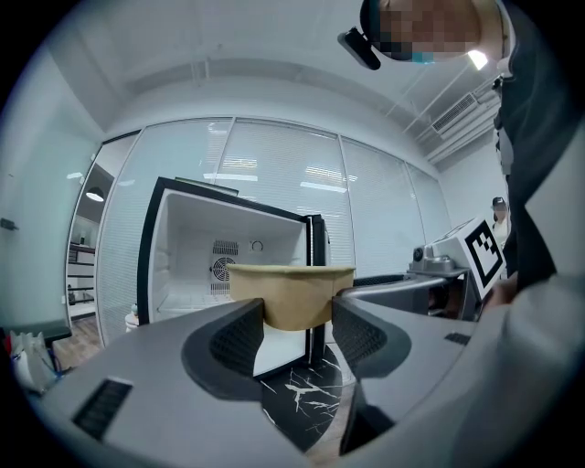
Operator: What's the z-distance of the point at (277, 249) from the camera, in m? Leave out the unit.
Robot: 0.518
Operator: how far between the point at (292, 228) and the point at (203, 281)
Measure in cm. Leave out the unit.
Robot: 34.5
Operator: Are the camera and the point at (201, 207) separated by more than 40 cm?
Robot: no
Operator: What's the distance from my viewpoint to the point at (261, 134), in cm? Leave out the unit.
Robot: 108.5
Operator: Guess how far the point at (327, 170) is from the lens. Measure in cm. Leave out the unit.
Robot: 113.8
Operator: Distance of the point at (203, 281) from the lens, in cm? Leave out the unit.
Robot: 39.0
